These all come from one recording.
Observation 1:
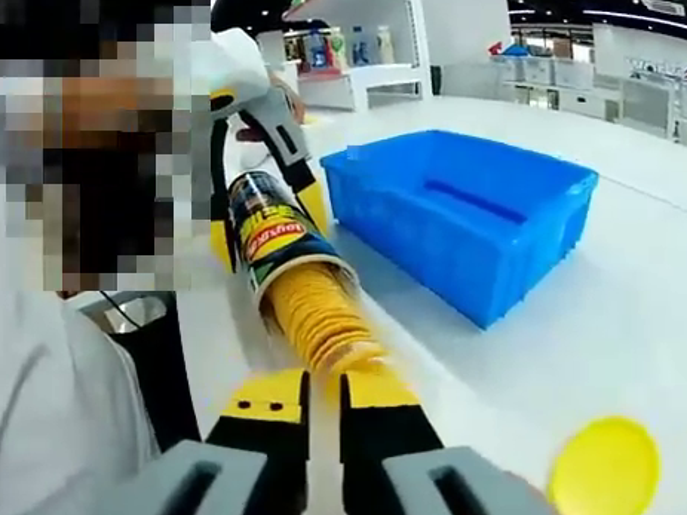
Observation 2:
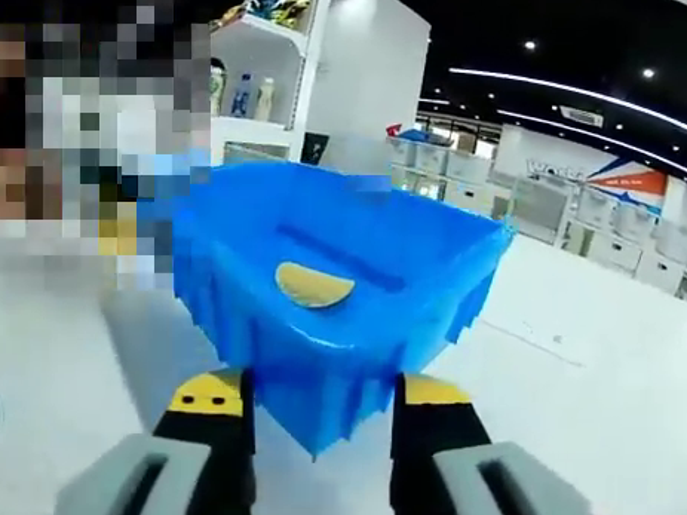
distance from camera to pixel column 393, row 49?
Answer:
Approximately 2.634 meters
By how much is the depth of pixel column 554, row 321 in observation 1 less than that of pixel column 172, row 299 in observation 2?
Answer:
0.072 meters
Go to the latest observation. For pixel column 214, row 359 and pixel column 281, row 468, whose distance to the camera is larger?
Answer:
Pixel column 214, row 359
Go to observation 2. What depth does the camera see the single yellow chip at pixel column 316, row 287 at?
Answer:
Approximately 0.220 meters
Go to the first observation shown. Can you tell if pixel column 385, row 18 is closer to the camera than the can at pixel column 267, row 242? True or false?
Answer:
False
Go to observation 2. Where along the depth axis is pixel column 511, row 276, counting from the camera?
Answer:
Approximately 0.467 meters
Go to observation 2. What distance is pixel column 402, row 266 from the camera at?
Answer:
Approximately 0.228 meters
